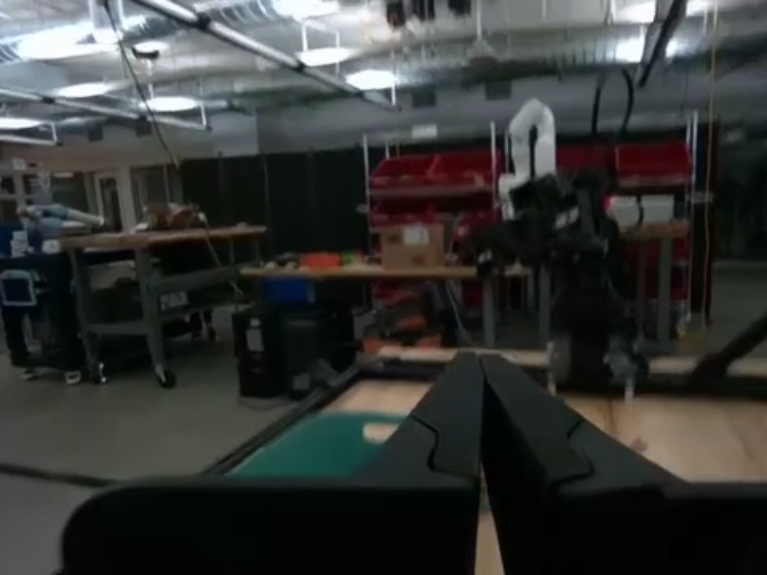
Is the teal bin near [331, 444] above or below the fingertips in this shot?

below

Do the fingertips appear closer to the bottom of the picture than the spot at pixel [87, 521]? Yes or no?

no

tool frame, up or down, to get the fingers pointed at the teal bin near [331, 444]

down

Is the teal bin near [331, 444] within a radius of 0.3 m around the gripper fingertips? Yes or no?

no

